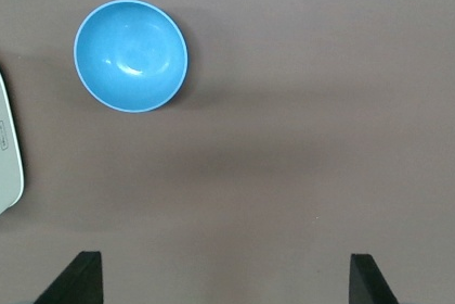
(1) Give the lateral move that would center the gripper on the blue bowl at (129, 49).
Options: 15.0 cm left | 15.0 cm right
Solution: 15.0 cm left
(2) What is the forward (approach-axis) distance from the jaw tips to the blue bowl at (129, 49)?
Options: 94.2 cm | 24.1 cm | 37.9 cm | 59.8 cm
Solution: 37.9 cm
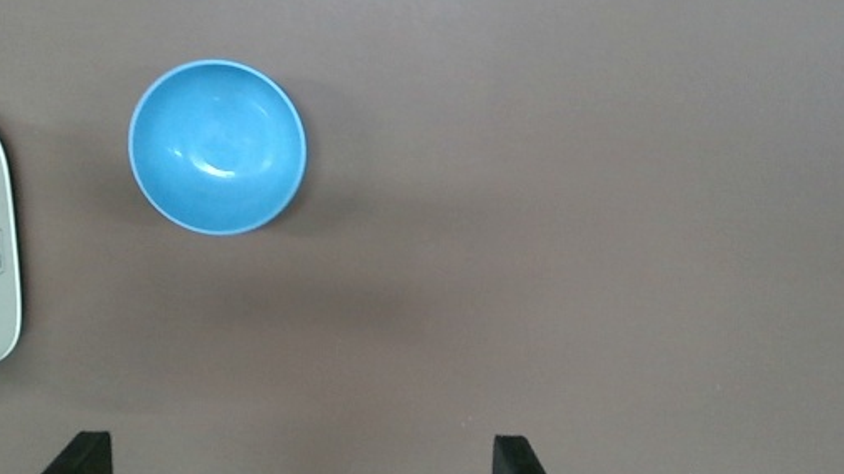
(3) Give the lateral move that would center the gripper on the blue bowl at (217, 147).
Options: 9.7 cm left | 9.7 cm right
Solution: 9.7 cm left
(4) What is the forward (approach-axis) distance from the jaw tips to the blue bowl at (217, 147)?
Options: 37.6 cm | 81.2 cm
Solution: 37.6 cm
